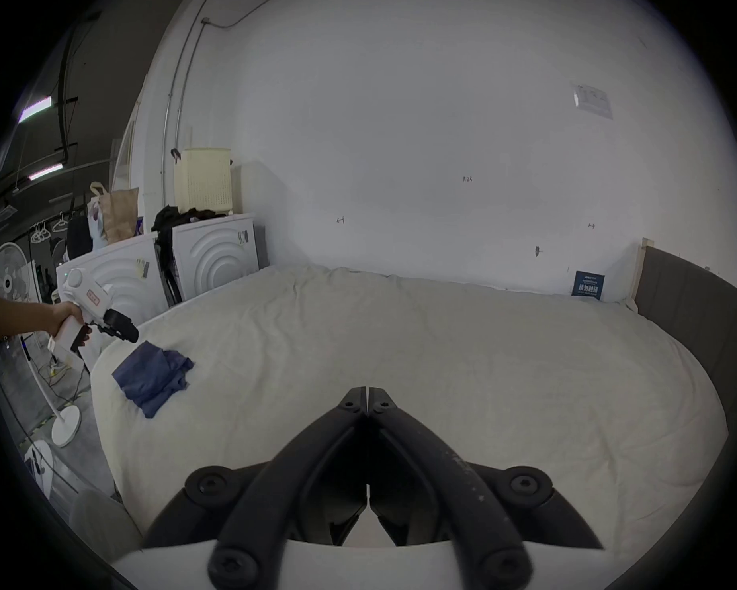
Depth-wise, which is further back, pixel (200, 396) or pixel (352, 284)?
pixel (352, 284)

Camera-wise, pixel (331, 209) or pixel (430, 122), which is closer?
pixel (430, 122)

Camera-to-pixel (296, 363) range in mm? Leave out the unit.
462

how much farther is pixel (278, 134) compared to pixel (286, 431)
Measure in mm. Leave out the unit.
835

